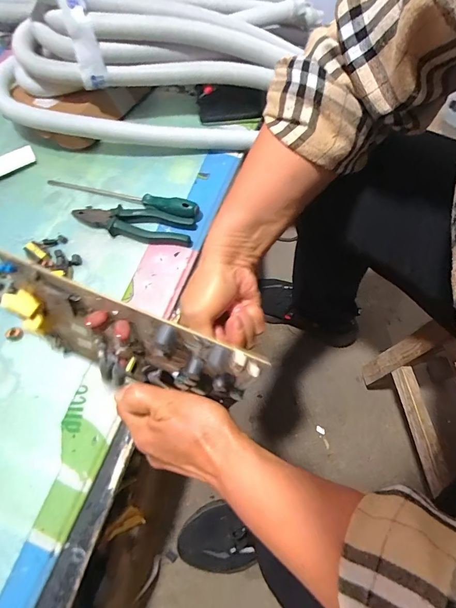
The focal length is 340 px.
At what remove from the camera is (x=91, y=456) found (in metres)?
0.413

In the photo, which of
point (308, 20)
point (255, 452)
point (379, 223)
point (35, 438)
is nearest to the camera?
point (255, 452)

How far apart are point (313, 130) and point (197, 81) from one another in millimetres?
408

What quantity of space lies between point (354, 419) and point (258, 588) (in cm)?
33.7

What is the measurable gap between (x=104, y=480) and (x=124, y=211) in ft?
1.250

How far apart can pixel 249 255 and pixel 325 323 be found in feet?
1.345

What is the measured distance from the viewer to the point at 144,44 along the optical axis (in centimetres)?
54.0

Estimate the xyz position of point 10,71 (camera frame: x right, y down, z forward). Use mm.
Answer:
(-376, -402, 587)

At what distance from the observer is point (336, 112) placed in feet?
0.912

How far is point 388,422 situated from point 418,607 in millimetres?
567

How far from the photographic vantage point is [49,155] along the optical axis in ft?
2.074

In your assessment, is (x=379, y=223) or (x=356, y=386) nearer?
(x=379, y=223)

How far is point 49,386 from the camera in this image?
1.470 ft

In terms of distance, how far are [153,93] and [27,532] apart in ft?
2.377

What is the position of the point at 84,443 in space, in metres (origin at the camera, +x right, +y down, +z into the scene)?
(-0.177, 0.172, 0.418)

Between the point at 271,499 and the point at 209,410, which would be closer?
the point at 271,499

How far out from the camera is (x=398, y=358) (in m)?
0.567

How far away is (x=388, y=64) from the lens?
0.244 meters

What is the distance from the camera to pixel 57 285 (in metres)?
0.218

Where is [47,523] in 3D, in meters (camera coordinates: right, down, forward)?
(-0.203, 0.248, 0.383)

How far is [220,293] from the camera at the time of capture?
0.303 meters

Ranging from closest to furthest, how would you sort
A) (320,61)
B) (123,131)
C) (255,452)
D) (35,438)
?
(255,452)
(320,61)
(35,438)
(123,131)

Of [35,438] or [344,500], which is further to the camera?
[35,438]
